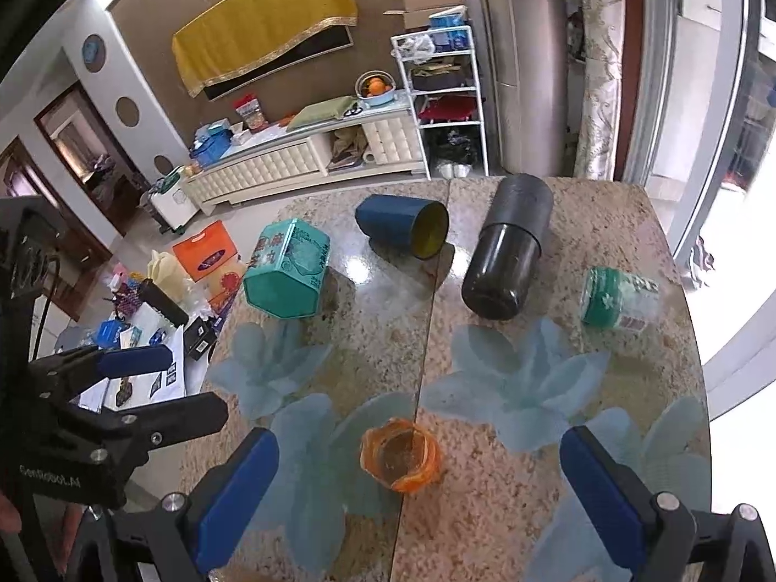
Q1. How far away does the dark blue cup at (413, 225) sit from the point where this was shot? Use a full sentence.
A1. Relative to the camera, the dark blue cup at (413, 225) sits at a depth of 37.6 centimetres.

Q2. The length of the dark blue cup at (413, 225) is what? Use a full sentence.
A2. The longest visible dimension of the dark blue cup at (413, 225) is 12.6 centimetres.

